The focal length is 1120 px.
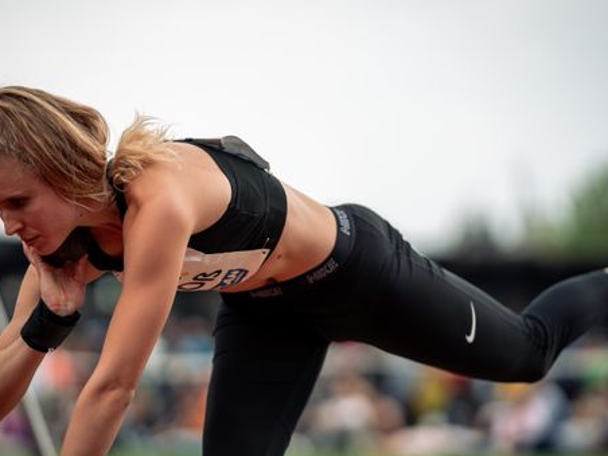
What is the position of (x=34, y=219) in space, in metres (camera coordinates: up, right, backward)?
(0.02, -0.74, -3.04)

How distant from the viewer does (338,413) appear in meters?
16.2

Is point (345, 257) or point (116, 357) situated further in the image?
point (345, 257)

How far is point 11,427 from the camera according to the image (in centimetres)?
1668

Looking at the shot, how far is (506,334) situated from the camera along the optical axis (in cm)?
406

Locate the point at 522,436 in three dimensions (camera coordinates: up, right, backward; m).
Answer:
(-2.81, 2.95, -15.16)

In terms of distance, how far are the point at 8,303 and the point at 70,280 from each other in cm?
2064

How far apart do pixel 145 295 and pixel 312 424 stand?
1449cm

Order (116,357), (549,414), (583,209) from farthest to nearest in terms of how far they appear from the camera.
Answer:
(583,209), (549,414), (116,357)

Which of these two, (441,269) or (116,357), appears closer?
(116,357)

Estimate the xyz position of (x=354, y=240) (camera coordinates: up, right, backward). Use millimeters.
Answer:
(-41, 171, -3814)

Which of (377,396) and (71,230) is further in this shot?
(377,396)

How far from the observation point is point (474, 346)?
3.96 metres

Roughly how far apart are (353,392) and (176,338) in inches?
158

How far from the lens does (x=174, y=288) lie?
2.93 metres

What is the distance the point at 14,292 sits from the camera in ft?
78.4

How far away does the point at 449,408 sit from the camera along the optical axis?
53.1 ft

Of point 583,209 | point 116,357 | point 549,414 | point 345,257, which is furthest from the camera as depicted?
point 583,209

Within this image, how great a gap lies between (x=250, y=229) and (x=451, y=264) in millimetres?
20128

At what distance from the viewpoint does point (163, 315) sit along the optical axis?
9.47 ft

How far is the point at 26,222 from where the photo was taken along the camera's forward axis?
304 centimetres

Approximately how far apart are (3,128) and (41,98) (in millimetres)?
135

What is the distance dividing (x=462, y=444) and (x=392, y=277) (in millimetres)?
12750
